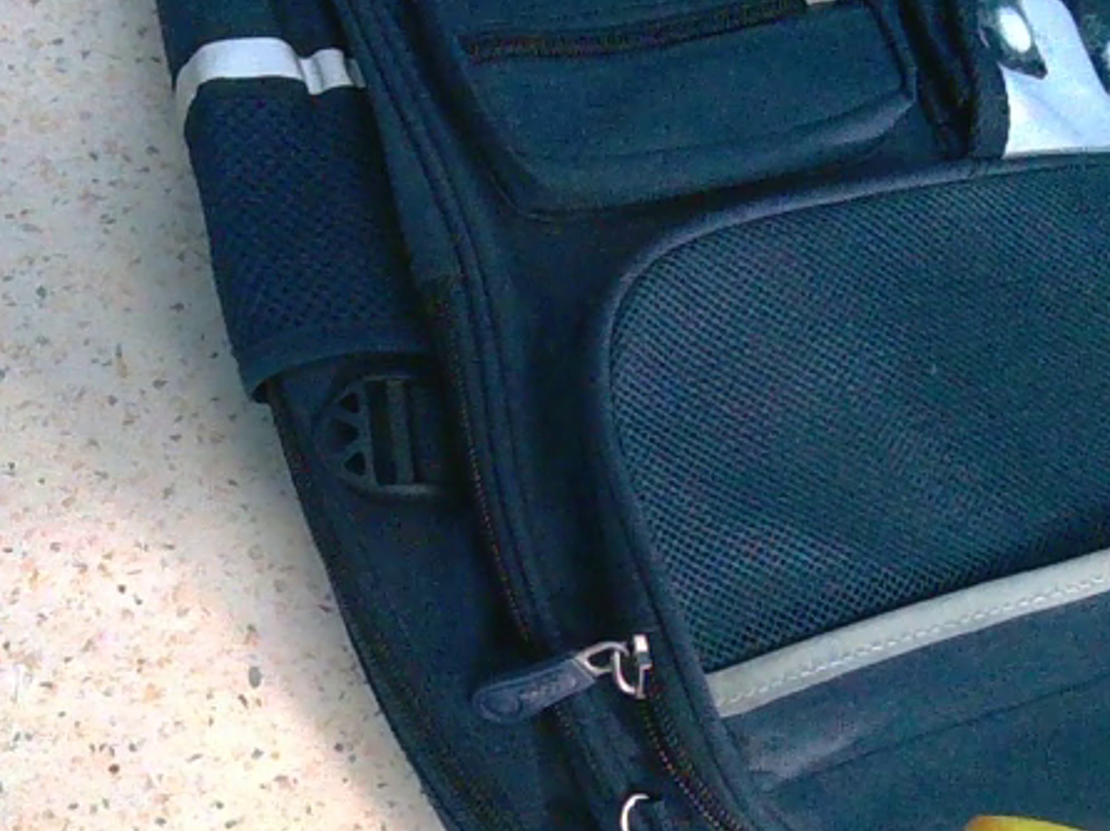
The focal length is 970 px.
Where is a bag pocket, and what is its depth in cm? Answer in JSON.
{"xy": [735, 53], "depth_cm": 23.9}
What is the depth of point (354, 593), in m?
0.228
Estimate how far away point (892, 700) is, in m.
0.209
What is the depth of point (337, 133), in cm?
24.2
